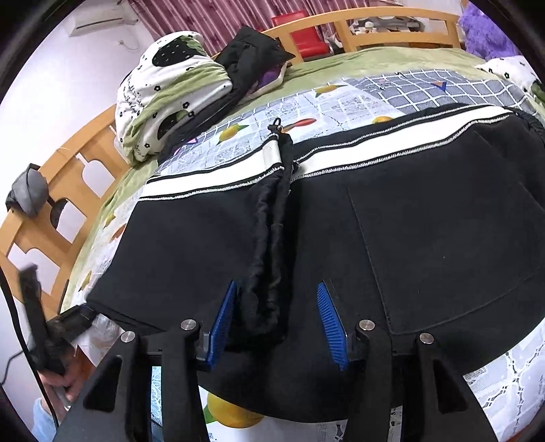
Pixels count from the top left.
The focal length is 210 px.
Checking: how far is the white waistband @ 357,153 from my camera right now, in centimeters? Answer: 21.0cm
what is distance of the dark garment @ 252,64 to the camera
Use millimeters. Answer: 559mm
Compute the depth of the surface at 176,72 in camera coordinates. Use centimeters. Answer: 49.8cm
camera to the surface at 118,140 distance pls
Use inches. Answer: 27.8in
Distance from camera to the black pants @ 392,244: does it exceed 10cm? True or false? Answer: true
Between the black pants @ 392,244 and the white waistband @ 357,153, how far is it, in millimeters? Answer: 121mm
